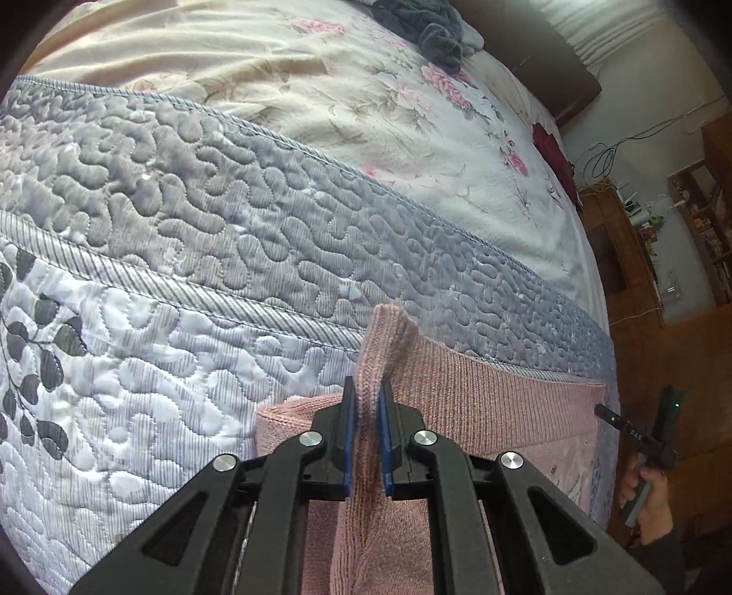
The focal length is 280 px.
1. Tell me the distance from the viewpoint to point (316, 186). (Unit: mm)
215 millimetres
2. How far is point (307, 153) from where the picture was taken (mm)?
215 millimetres
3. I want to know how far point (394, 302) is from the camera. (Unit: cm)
24 centimetres
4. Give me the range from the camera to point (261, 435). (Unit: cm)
13 centimetres
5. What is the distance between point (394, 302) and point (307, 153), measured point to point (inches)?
6 inches
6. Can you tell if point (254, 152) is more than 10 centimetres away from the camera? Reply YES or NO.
YES
